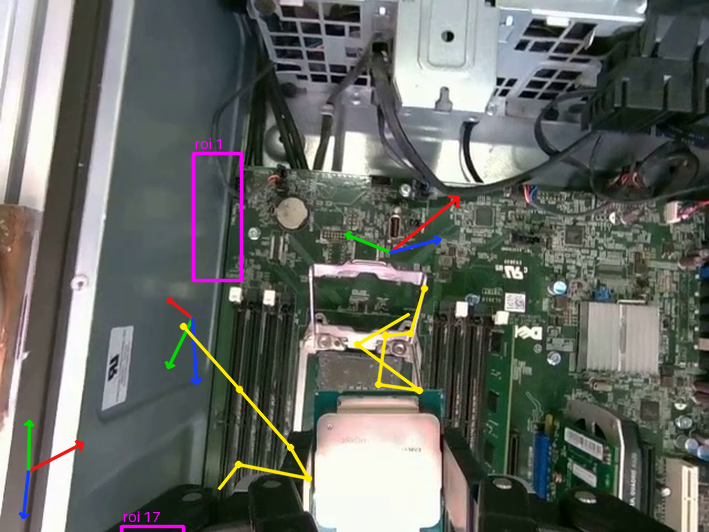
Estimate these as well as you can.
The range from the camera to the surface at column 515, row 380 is 11 inches.
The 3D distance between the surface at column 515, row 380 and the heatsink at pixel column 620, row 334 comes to 3 inches.
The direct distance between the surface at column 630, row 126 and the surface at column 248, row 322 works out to 10 inches.
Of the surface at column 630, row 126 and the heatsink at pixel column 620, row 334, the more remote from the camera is the heatsink at pixel column 620, row 334.
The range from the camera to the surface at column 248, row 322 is 11 inches.
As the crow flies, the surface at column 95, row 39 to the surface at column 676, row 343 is 13 inches.
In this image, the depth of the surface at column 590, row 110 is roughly 9 inches.
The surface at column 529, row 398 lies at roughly 11 inches from the camera.
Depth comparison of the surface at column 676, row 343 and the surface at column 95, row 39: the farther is the surface at column 676, row 343.
